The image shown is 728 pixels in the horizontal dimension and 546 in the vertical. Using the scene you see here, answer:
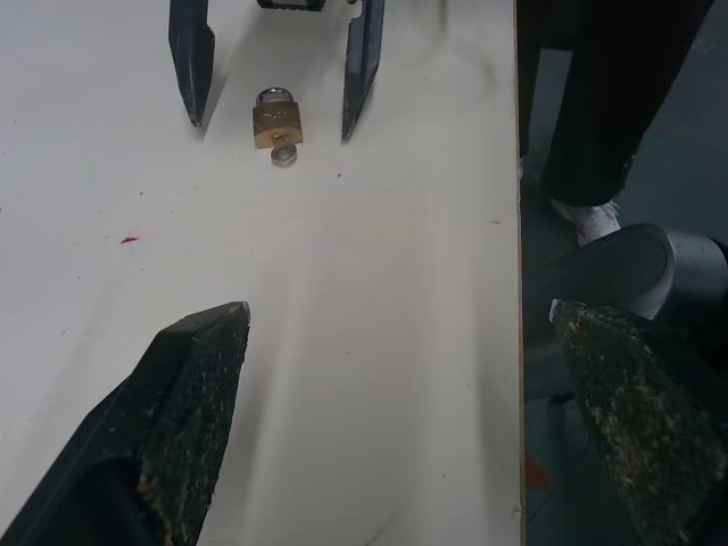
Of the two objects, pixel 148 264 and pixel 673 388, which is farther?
pixel 148 264

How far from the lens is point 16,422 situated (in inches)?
5.78

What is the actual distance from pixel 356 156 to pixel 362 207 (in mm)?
32

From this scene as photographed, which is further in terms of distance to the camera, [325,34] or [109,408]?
[325,34]

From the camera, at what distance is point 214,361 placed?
3.17 inches

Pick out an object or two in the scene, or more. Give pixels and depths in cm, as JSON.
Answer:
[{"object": "padlock", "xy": [278, 122], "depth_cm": 21.3}]

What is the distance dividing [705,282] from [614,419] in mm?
276

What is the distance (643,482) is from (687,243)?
11.47 inches

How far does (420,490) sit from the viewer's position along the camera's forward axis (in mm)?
133

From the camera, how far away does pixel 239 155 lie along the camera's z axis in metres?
0.22

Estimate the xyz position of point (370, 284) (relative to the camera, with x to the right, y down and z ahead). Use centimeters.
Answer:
(0.2, 0.4, 17.3)

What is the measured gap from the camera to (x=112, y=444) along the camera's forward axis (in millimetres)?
58

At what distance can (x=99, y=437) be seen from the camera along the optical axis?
0.193ft

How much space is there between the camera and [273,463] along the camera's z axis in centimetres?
13.8

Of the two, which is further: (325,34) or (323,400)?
(325,34)

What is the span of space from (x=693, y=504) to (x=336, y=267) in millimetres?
135

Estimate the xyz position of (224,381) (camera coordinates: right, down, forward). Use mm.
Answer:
(-27, 20, 85)

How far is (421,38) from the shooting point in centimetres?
26.4
